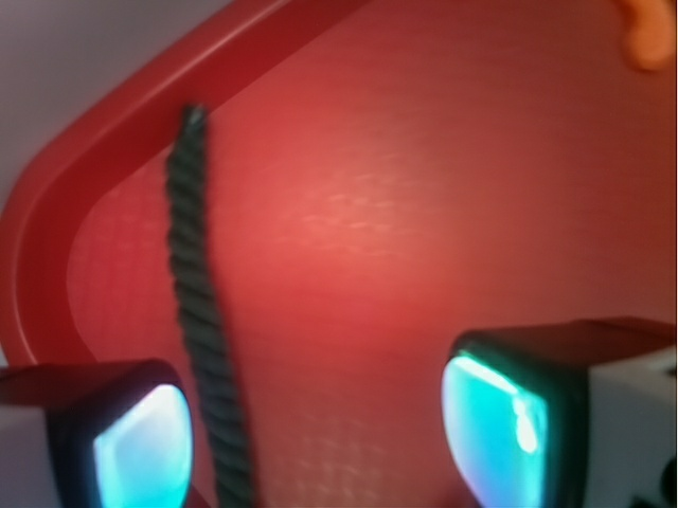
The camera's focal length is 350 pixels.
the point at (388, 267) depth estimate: 11.6cm
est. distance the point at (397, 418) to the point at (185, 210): 10.0cm
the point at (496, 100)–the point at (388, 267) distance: 6.9cm
